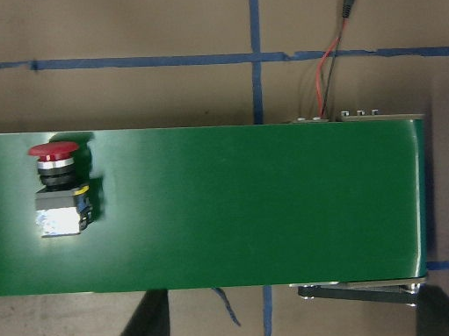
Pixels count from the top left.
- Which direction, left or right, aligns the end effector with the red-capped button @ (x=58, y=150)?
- left
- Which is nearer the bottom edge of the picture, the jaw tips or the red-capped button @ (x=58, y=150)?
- the jaw tips
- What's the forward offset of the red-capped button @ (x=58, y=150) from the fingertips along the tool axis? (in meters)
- 0.200 m
